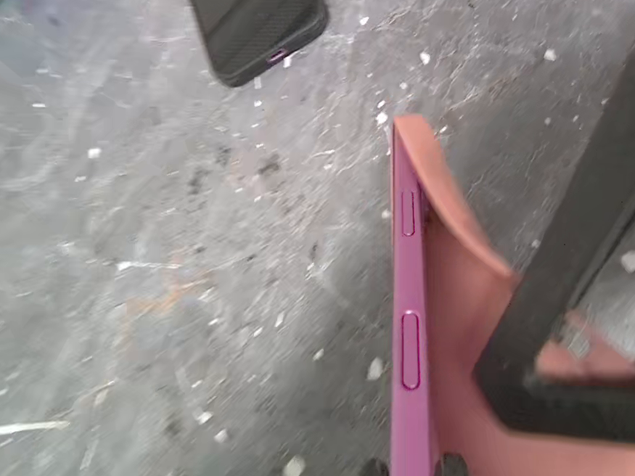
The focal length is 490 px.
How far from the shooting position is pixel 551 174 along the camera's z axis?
194mm

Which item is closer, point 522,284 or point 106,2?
point 522,284

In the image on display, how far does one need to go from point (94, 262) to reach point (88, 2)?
0.612ft

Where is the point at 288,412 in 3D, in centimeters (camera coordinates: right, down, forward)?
(-1.0, 7.0, 22.0)

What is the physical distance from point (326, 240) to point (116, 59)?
201 mm

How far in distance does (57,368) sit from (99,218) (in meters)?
0.077

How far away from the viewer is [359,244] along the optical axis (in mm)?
227

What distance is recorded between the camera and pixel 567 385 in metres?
0.088

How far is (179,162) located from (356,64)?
11.2cm

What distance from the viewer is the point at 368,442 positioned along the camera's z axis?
0.200 m

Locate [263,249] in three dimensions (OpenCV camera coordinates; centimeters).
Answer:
(-2.4, 0.5, 25.1)

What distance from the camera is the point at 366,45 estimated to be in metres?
0.257

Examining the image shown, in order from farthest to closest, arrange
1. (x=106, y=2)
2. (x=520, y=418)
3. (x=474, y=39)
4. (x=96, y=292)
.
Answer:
(x=106, y=2)
(x=96, y=292)
(x=474, y=39)
(x=520, y=418)

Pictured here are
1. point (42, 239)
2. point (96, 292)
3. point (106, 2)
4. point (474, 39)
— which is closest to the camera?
point (474, 39)

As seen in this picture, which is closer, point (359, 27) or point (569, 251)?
point (569, 251)

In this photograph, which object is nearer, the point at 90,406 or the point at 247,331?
the point at 247,331

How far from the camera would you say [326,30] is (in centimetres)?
27.3

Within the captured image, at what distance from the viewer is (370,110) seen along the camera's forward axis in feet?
0.803

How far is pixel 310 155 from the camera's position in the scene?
25.4 centimetres

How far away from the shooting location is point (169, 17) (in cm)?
33.3

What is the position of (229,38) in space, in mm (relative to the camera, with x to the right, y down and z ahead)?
(-47, -109, 294)

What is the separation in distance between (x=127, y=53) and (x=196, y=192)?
12.0 centimetres

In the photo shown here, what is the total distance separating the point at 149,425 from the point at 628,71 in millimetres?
248
